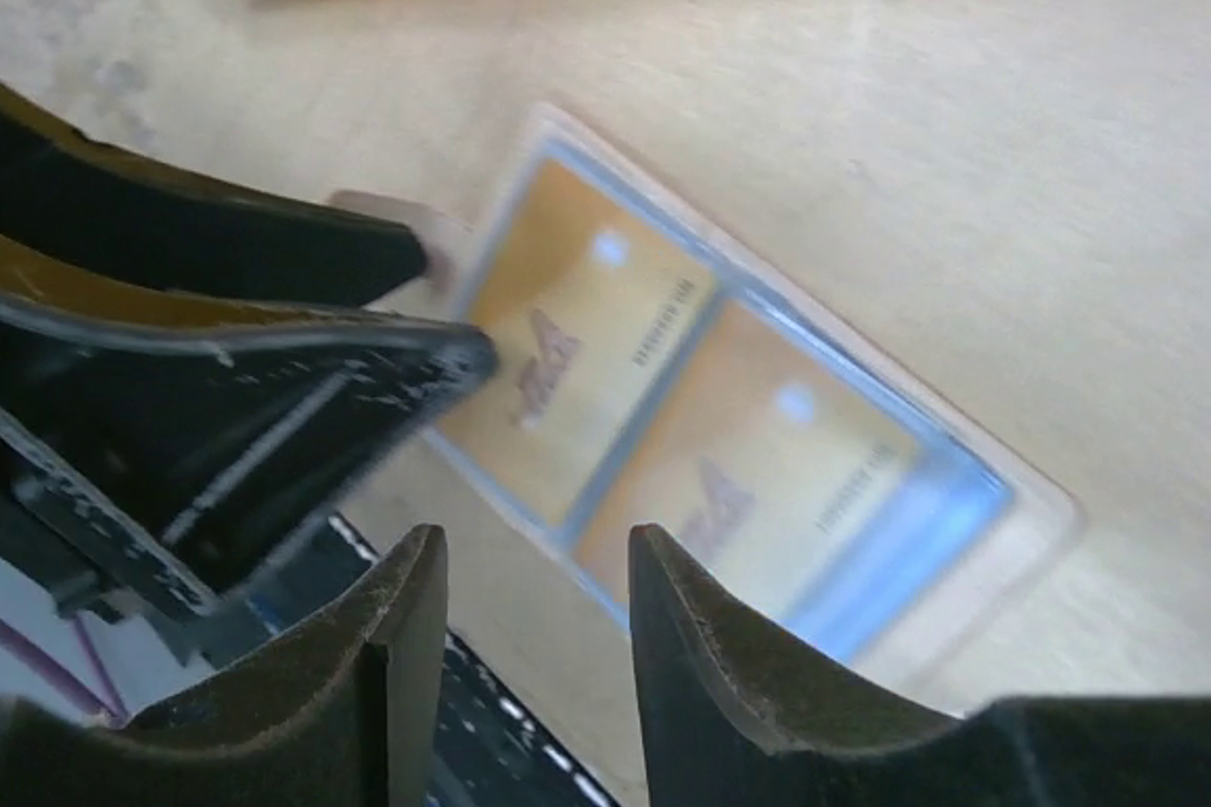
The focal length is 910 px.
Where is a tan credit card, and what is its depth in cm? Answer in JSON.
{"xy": [772, 460], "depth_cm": 21.3}
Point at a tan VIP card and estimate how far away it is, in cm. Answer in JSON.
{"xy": [592, 293], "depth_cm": 23.8}
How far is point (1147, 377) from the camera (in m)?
0.169
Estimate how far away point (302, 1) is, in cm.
27.9
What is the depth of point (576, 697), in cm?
27.1
